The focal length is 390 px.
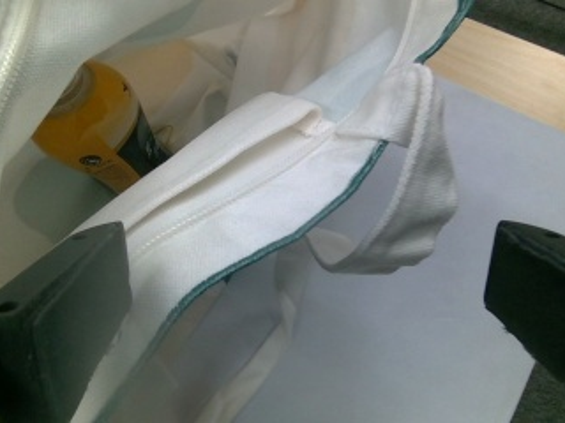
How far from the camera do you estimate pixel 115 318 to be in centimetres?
8.3

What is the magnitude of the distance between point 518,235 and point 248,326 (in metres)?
0.23

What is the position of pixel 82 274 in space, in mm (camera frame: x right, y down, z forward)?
(-37, 12, 70)

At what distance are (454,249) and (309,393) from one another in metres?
0.15

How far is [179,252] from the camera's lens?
102 mm

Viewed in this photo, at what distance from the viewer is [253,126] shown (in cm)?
12.1

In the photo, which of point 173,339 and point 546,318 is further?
point 173,339

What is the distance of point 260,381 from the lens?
262mm

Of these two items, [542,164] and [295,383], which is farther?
[542,164]

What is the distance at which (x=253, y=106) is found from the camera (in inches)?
5.38

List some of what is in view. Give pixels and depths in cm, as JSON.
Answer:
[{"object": "yellow-capped bottle", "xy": [97, 124], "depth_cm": 19.5}]

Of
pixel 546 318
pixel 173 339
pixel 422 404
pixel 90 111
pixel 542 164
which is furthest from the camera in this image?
pixel 542 164

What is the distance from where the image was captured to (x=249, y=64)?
0.31 metres

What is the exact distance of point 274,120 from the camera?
120 millimetres

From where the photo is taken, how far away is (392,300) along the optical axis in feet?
0.92

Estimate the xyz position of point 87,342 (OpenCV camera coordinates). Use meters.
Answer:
(-0.037, 0.025, 0.071)

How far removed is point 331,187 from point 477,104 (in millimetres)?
278

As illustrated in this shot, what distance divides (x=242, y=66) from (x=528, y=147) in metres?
0.24
